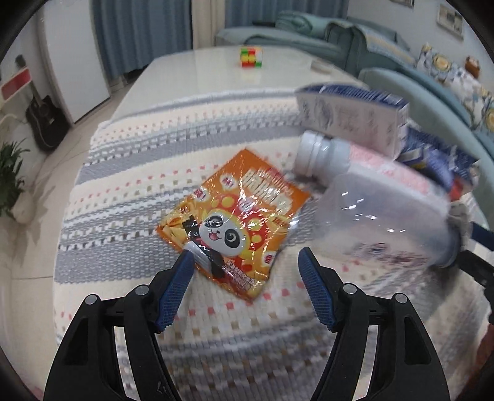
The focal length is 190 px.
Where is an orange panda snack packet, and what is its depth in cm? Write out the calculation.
Location: (234, 223)
Edge pixels: (197, 188), (277, 251)
Span in pixels = sqrt((277 - 197)**2 + (251 - 188)**2) = 102 px
Actual span ~ 7.6 cm
Distance from the camera = focal length * actual span / span in pixels = 190 * 7.6 / 102 = 14.2 cm
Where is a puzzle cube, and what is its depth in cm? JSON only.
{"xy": [251, 56], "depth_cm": 38.3}
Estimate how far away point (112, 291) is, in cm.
10.6
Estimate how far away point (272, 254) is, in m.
0.125
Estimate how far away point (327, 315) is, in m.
0.067
